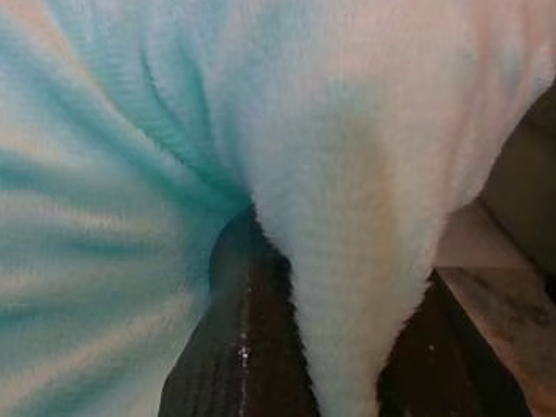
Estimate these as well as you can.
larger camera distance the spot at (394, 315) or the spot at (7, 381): The spot at (7, 381).
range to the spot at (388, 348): 6.4 centimeters.
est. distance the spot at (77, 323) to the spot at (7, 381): 1.2 centimeters.
